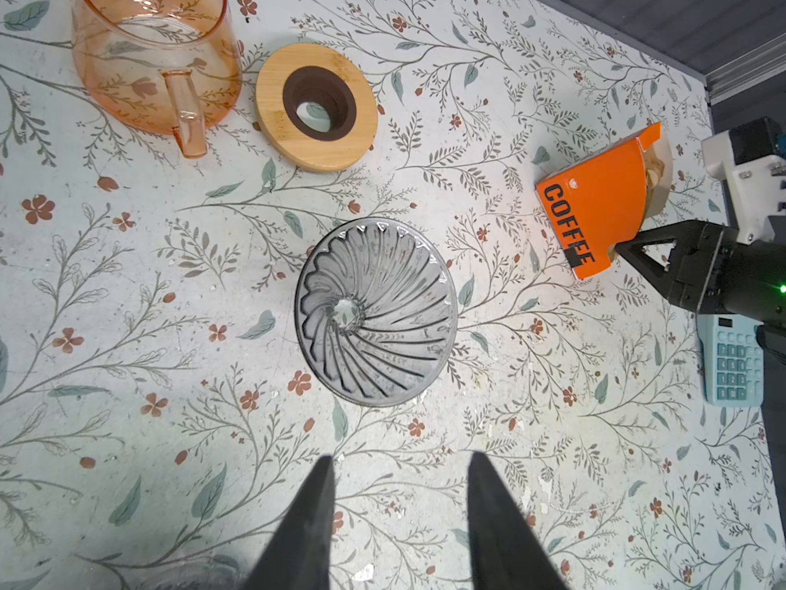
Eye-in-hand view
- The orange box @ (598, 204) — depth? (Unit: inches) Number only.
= 15.5
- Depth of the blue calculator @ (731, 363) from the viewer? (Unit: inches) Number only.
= 20.3
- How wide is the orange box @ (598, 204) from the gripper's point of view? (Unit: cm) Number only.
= 8.1
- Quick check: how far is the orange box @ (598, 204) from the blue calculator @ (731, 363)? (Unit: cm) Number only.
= 31.9
